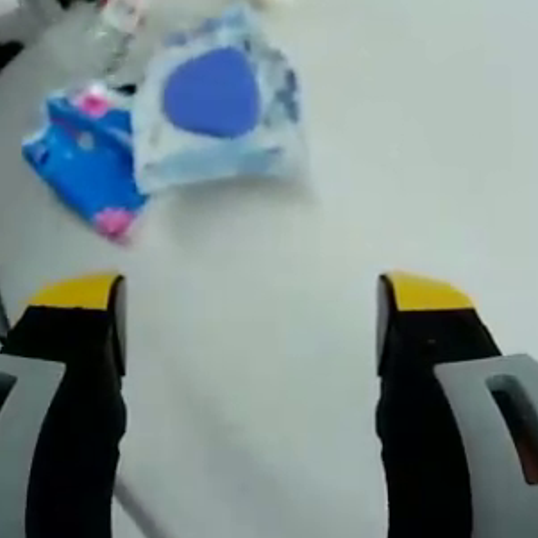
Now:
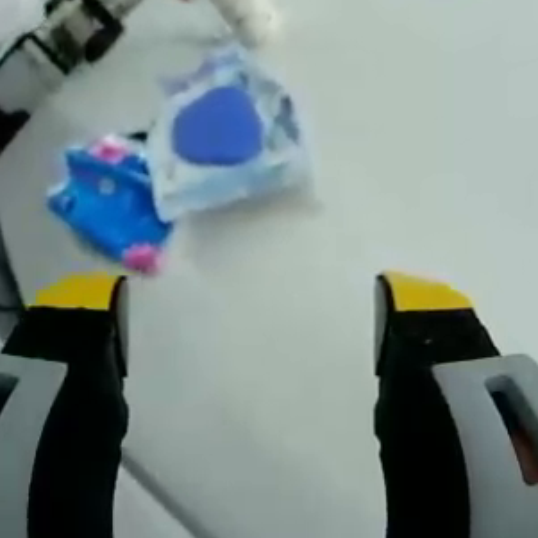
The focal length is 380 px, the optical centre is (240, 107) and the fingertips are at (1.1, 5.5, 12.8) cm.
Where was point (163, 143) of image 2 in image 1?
[151, 102]
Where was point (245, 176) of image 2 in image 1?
[235, 154]
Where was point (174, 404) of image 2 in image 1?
[150, 392]
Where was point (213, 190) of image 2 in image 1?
[198, 164]
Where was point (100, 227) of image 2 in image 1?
[74, 186]
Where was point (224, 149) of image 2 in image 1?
[216, 118]
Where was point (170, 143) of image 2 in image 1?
[159, 103]
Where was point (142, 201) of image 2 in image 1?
[121, 163]
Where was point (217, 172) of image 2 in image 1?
[204, 144]
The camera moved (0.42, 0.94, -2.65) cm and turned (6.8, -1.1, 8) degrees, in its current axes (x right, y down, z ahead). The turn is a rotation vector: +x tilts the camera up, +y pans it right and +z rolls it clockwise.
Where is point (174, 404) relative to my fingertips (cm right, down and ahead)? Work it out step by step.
Match in image 1: (150, 392)
Lens distortion: large, but it has little effect on this depth
Without the rotation = (150, 392) rotated by (-6.8, 1.1, -8) degrees = (196, 479)
Disparity in y = 479 - 404 = 75 px
Pixels from centre = 479 - 107 = 372 px
Depth = (focal length * move down - pixels from centre * move ahead) / disparity = (380 * 0.94 - 372 * (-2.65)) / 75 = (357.2 - (-985.8)) / 75 = 1343 / 75 = 17.9 cm
Right of the camera: about -4.1 cm
Down from the camera: about 18.4 cm
Offset = (right, down, depth) - fingertips = (-4.1, 18.4, 17.9) - (1.1, 5.5, 12.8) = (-5.2, 12.9, 5.1) cm
Between the fingers? no
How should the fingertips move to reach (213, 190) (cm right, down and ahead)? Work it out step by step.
Match in image 1: (198, 164)
Lens distortion: small
Without the rotation = (198, 164) rotated by (-6.8, 1.1, -8) degrees = (216, 216)
Disparity in y = 216 - 190 = 26 px
Pixels from centre = 216 - 107 = 109 px
Depth = (focal length * move down - pixels from centre * move ahead) / disparity = (380 * 0.94 - 109 * (-2.65)) / 26 = (357.2 - (-288.85)) / 26 = 646.05 / 26 = 24.8 cm
Right of the camera = (x - centre x) * depth / focal length = (213 - 240) * 24.8 / 380 = -1.8 cm
Down from the camera = (y - centre y) * depth / focal length = (190 - 107) * 24.8 / 380 = 5.4 cm
Offset = (right, down, depth) - fingertips = (-1.8, 5.4, 24.8) - (1.1, 5.5, 12.8) = (-2.9, -0.1, 12.0) cm
Between the fingers? no
